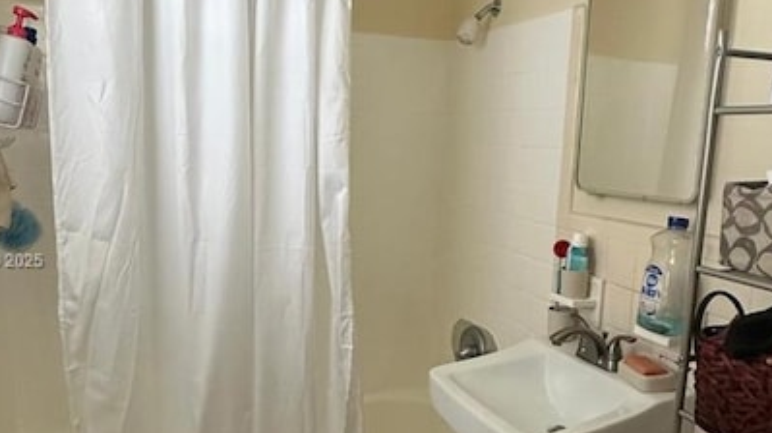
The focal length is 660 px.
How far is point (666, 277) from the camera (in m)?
1.47
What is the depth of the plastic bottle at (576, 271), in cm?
172.3
